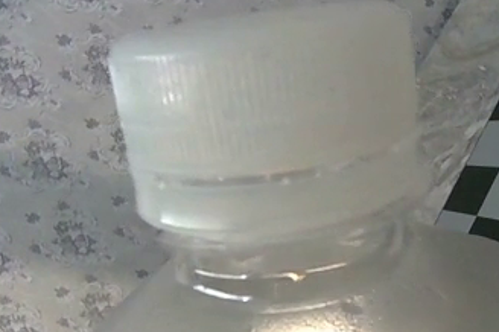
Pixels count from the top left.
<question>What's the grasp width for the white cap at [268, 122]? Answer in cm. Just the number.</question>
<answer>3</answer>
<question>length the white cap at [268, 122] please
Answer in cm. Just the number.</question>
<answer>4</answer>
